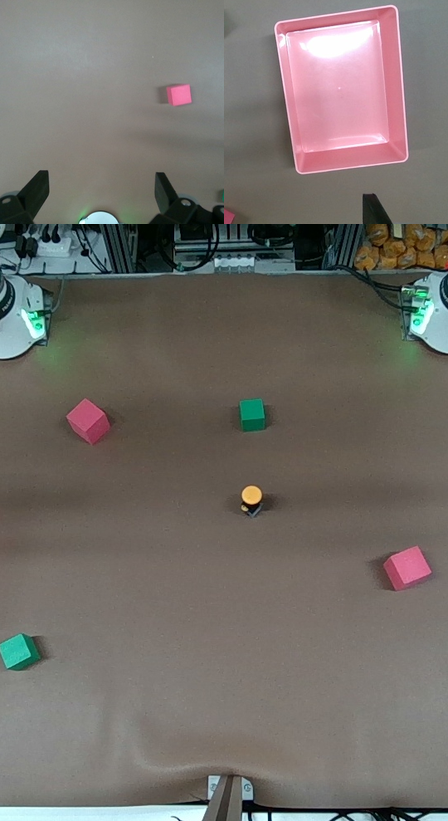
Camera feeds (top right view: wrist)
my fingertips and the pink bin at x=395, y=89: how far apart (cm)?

44.3 cm

